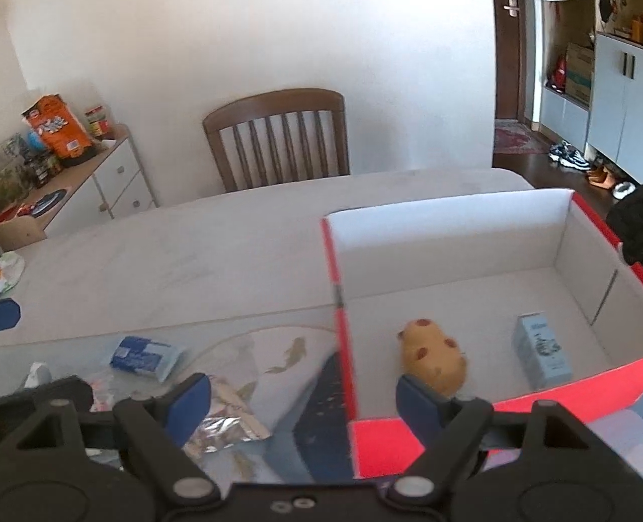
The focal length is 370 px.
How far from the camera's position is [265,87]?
1.116 metres

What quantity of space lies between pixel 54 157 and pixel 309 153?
86.4cm

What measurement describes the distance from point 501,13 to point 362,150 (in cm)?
223.3

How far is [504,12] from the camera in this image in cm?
219.9

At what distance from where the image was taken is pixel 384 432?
196 mm

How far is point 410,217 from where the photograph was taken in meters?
0.352

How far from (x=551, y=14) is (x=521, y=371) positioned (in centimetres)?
304.9

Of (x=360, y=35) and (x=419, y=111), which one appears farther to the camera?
(x=419, y=111)

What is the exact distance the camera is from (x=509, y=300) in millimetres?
374

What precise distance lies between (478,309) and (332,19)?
1.016 metres

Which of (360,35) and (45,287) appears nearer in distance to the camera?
(45,287)

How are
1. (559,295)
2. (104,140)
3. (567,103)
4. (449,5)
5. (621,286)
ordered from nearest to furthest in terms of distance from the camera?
(621,286) → (559,295) → (449,5) → (104,140) → (567,103)

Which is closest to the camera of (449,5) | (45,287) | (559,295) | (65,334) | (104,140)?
(559,295)

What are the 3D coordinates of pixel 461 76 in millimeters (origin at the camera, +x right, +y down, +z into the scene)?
(479, -640, 1108)

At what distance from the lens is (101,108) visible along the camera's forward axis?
1037mm

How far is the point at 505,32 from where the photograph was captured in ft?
7.600

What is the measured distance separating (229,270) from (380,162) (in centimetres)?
96.8

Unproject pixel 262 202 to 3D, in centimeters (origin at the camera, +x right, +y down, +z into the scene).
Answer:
(-9.5, -9.6, 60.4)

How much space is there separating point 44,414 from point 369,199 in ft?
1.756

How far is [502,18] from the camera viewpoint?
223.9 centimetres

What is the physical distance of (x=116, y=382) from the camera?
1.169ft

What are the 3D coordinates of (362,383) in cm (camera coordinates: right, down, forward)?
(3.7, 11.0, 32.4)

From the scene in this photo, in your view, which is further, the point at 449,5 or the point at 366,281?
the point at 449,5
